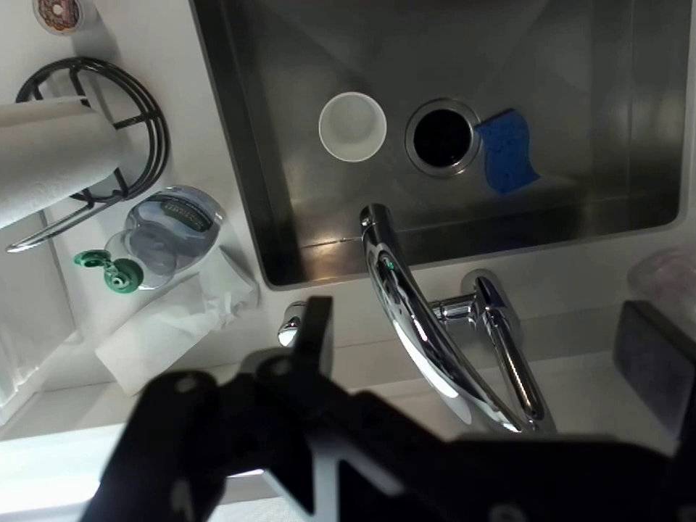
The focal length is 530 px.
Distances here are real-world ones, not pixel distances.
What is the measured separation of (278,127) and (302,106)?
49mm

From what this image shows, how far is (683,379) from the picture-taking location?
0.406ft

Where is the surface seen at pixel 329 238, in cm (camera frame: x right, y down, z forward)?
(-3.0, -3.7, 87.6)

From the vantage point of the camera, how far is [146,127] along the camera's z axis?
2.064 ft

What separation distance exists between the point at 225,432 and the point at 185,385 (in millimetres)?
14

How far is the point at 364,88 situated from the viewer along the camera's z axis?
0.785 meters

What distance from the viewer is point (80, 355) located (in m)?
0.759

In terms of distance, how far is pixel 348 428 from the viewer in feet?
0.291

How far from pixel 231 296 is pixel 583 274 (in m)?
0.463

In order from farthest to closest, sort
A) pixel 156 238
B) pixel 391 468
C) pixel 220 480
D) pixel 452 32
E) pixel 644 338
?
pixel 452 32, pixel 156 238, pixel 644 338, pixel 220 480, pixel 391 468

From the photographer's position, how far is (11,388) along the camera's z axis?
597mm

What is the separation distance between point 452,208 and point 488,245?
0.293 ft

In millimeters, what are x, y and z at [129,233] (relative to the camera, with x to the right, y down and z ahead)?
(-208, -27, 519)

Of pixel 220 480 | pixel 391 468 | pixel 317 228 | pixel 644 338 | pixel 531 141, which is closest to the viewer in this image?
pixel 391 468

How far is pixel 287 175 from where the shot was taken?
33.02 inches

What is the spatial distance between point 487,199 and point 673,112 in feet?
0.912

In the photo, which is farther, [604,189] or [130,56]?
[604,189]

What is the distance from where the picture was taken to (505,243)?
768 mm

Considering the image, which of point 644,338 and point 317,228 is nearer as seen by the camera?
point 644,338

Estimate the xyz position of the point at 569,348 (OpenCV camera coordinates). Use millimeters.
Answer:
(278, 110, 654)

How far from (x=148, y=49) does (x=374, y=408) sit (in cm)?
61.8

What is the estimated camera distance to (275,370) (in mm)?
115

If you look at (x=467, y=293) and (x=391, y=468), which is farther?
(x=467, y=293)
